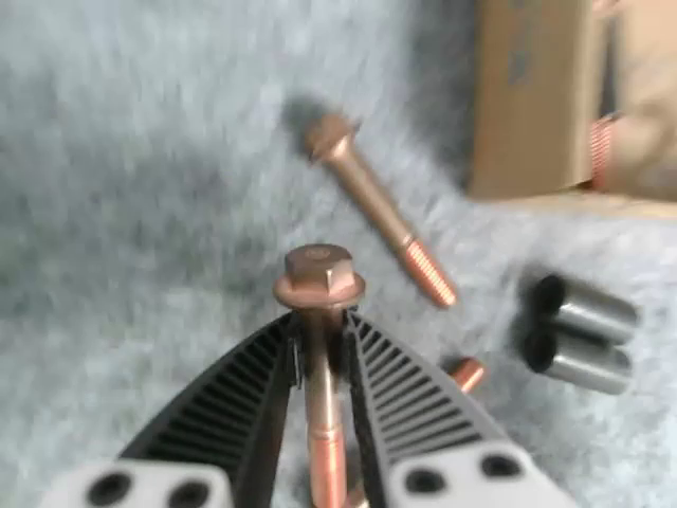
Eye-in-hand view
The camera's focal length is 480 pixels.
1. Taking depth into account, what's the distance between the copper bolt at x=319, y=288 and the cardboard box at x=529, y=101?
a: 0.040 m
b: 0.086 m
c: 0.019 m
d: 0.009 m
b
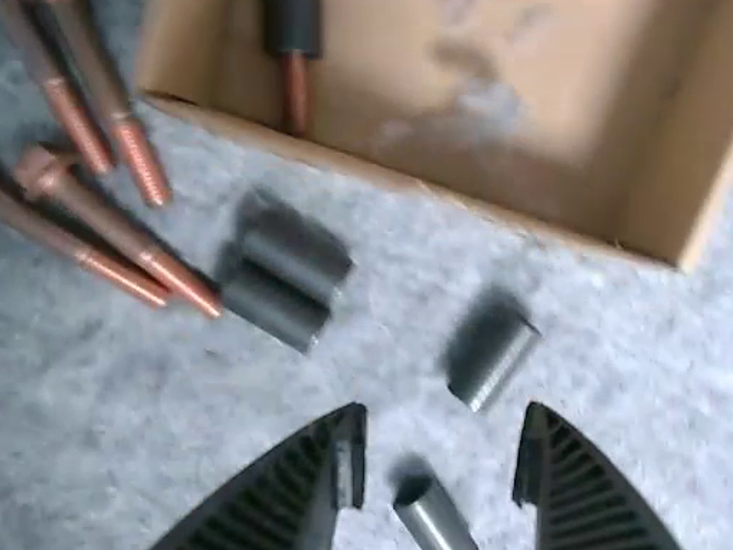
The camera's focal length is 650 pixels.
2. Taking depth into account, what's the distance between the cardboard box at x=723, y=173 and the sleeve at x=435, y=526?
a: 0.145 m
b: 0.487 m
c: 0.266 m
a
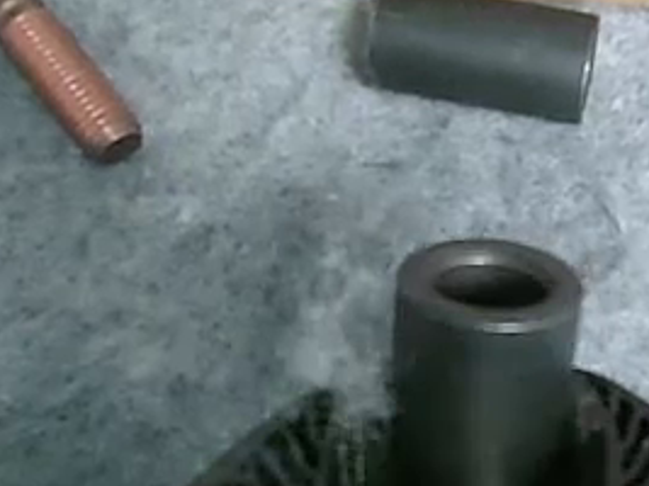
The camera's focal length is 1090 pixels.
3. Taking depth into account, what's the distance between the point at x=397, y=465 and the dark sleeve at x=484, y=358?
0.018 m.
